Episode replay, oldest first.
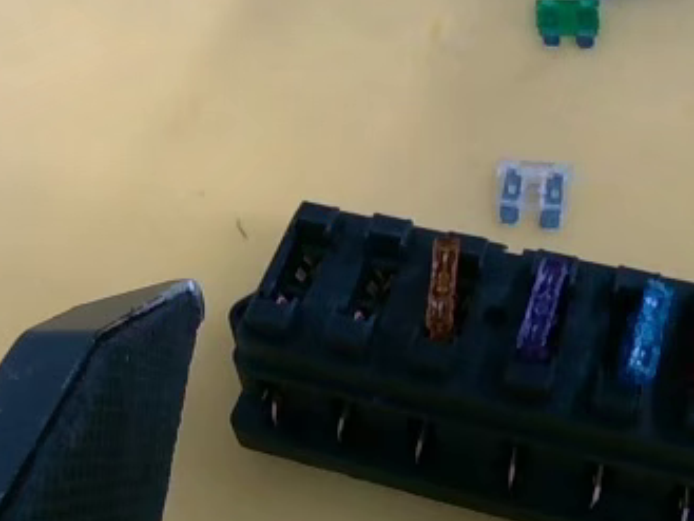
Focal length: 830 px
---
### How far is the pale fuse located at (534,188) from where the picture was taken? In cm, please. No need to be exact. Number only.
19

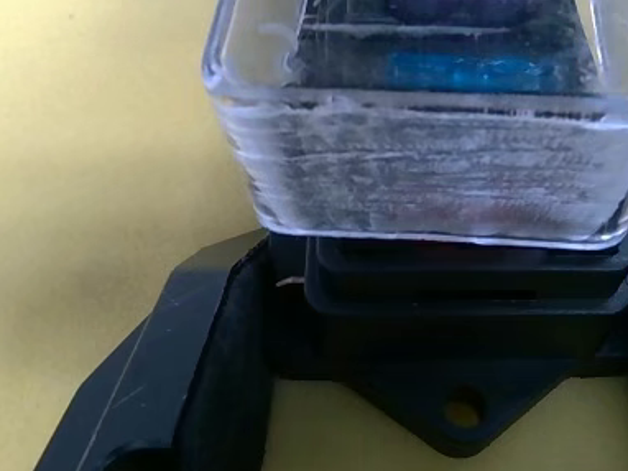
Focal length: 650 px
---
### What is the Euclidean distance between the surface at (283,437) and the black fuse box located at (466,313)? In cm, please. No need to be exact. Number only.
3

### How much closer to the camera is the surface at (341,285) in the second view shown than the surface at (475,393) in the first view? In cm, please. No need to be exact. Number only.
6

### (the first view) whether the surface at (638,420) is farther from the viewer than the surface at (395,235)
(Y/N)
N.

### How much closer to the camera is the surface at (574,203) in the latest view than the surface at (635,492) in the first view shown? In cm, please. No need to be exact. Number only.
7

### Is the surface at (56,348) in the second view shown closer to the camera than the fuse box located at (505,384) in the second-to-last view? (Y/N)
Y.

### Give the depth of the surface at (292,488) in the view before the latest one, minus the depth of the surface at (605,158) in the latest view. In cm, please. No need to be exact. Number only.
10

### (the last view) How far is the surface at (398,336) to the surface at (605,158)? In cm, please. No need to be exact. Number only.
3

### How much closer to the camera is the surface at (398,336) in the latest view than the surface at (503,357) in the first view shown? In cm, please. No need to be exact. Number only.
6

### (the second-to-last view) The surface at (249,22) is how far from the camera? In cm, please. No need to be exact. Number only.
24

